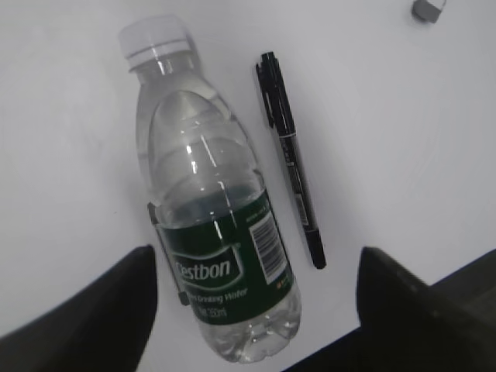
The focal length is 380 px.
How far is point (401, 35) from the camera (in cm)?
23.9
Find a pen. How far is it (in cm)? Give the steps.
Position in the image: (276, 104)
Edge pixels: (264, 54), (317, 267)
Span in the image = sqrt((317 - 264)**2 + (267 - 54)**2) = 219 px
Physical span ~ 13.7 cm
Depth = focal length * physical span / span in the image = 380 * 13.7 / 219 = 23.8 cm
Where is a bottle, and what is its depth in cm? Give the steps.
Position in the image: (204, 180)
Edge pixels: (155, 205), (259, 171)
Span in the image = sqrt((259 - 155)**2 + (205 - 171)**2) = 109 px
Physical span ~ 5.5 cm
Depth = focal length * physical span / span in the image = 380 * 5.5 / 109 = 19.2 cm
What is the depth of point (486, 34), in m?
0.250
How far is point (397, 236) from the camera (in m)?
0.263
